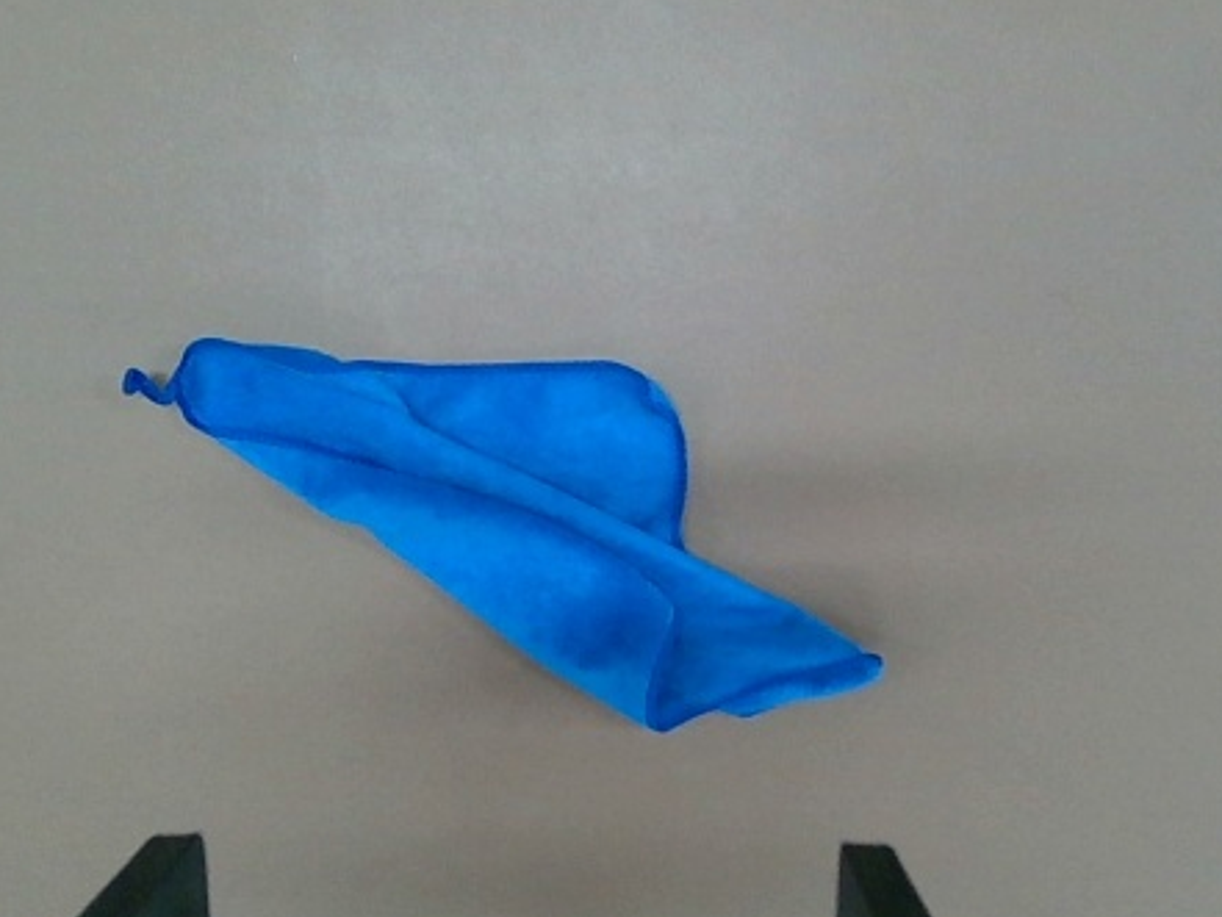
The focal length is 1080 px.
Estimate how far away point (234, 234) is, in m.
0.528
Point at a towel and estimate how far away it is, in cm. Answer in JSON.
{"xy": [525, 483], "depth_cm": 53.5}
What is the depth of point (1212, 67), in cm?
51.7
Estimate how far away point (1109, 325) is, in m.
0.537
